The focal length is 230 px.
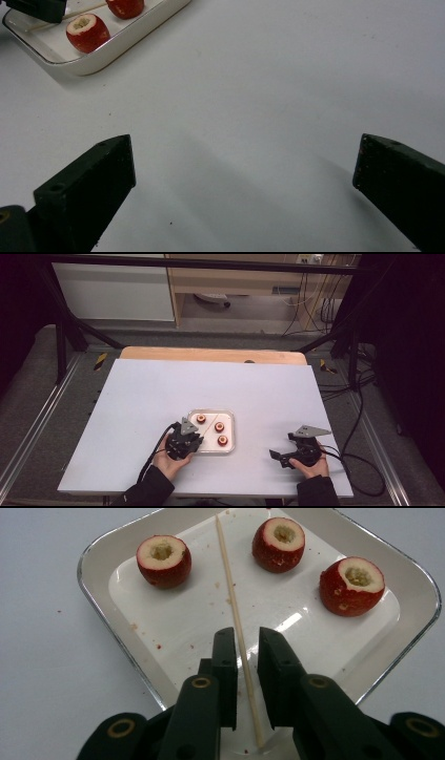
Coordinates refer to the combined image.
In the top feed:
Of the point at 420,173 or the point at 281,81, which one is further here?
the point at 281,81

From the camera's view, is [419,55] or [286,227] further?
[419,55]

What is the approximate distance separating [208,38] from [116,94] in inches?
3.13

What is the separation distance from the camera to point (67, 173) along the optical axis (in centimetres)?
6.1

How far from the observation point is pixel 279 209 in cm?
10.1

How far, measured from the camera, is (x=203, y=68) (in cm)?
15.9

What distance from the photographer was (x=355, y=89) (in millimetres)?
129

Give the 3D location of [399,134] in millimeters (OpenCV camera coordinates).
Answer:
(87, 4, 111)

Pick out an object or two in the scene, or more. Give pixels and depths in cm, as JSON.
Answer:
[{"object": "tray", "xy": [106, 58], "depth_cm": 17.1}]

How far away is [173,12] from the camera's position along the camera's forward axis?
198mm

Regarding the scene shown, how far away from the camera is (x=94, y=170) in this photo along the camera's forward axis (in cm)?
6.5

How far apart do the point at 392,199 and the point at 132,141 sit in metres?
0.12

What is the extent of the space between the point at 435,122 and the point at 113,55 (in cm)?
20.5

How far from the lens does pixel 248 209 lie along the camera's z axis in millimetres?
103

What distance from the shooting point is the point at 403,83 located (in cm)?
12.6

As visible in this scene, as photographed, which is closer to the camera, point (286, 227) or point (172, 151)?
point (286, 227)

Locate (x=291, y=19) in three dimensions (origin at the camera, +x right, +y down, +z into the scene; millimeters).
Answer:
(52, -81, 172)

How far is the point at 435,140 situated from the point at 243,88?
99 mm
